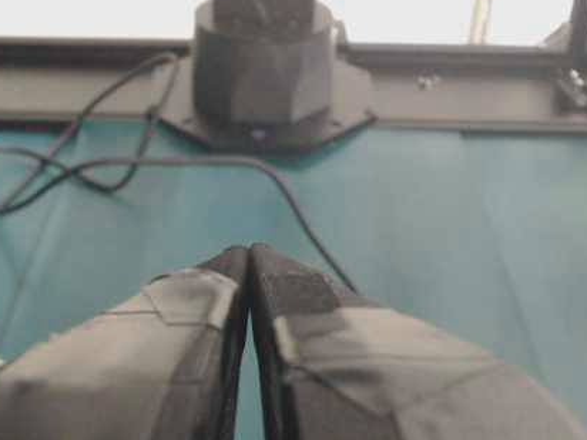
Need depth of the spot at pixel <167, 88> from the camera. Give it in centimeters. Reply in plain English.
Around 82.5 cm.
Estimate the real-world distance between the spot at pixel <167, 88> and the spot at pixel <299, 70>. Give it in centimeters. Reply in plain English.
13.9 cm
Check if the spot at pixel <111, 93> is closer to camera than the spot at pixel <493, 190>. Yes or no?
No.
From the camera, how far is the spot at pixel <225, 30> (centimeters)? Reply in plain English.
About 74.1 cm from the camera.
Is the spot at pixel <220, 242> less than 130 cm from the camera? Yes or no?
Yes.
